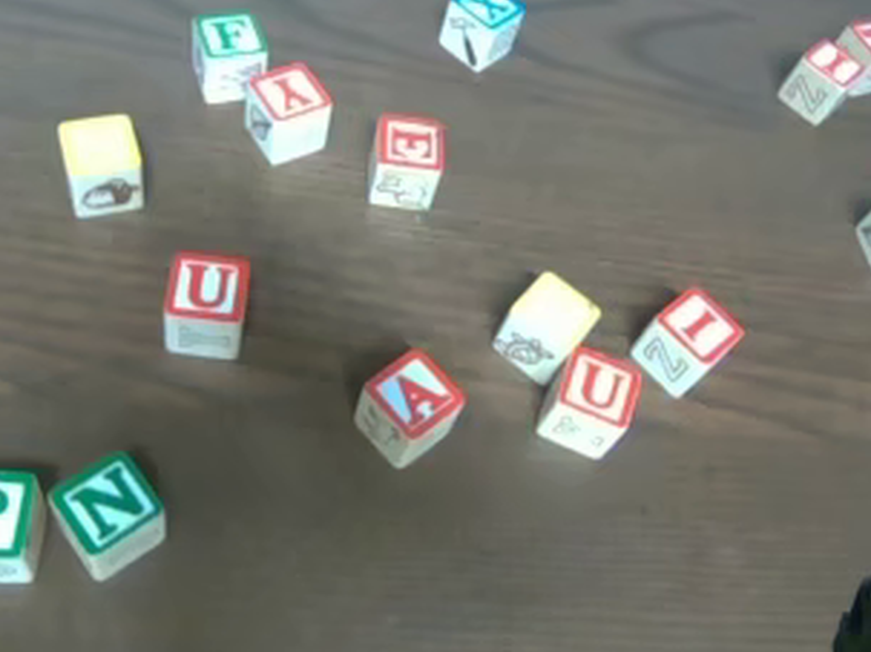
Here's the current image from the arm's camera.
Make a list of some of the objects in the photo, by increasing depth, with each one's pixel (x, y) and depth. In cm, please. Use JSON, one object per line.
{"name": "wooden picture block", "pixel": [412, 403], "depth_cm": 36.1}
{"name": "wooden picture block", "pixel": [205, 300], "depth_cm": 36.8}
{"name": "wooden picture block", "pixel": [593, 397], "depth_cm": 37.7}
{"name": "wooden picture block", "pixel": [550, 320], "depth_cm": 39.2}
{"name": "wooden picture block", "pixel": [102, 156], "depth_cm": 39.6}
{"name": "wooden picture block", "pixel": [691, 334], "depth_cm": 40.1}
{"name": "wooden picture block", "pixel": [288, 110], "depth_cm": 42.7}
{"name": "wooden picture block", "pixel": [409, 150], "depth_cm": 42.8}
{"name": "wooden picture block", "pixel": [228, 47], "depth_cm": 44.1}
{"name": "wooden picture block", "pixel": [826, 76], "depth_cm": 51.3}

